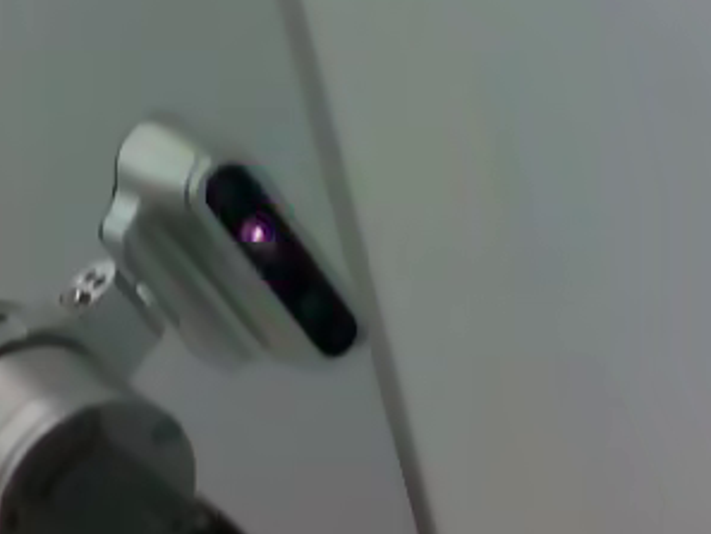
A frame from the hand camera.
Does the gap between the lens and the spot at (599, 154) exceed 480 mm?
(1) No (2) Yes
2

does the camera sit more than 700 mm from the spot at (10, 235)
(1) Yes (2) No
1

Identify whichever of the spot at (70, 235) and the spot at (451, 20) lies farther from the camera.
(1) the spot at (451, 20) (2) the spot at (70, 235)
2

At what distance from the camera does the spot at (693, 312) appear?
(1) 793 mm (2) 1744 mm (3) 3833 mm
1

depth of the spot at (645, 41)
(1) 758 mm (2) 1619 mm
1

